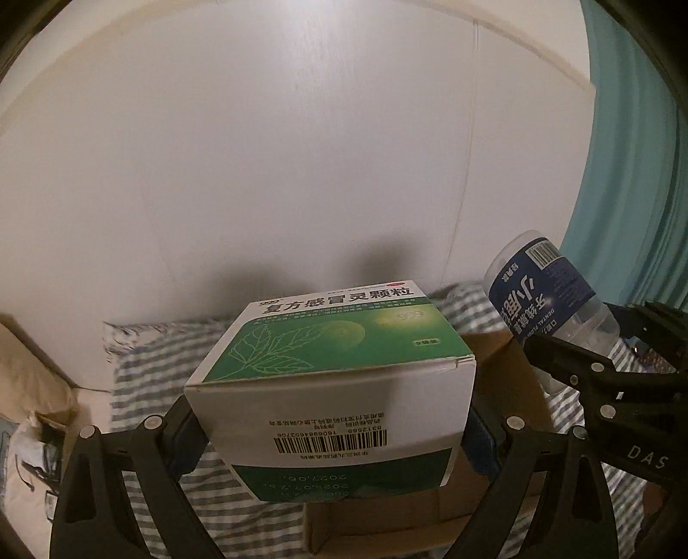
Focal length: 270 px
Depth reading at the point at (150, 264)?
a: 44.1 cm
b: 28.2 cm
Answer: b
Please report the distance between the lens and the point at (452, 499).
a: 12.1 cm
b: 19.6 cm
Answer: b
Given the point at (489, 456) and the point at (216, 152), return the one closer to the camera.
a: the point at (216, 152)
b: the point at (489, 456)
Answer: b
Identify the one closer to the camera: the point at (267, 287) or the point at (416, 305).
a: the point at (267, 287)
b: the point at (416, 305)
Answer: b
